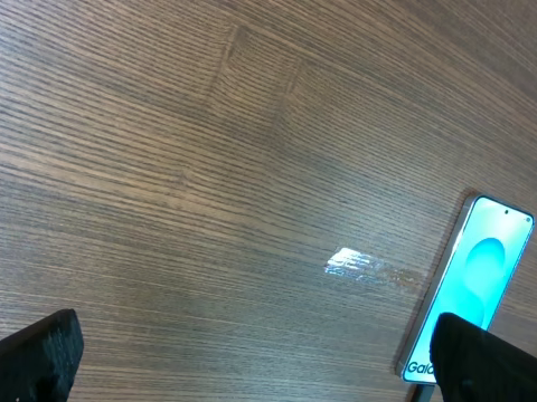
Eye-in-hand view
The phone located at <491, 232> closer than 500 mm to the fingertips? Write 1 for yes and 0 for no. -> 1
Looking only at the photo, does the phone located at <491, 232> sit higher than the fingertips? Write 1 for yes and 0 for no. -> 1
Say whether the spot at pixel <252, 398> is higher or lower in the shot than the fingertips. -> lower
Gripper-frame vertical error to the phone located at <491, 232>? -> 61 mm down
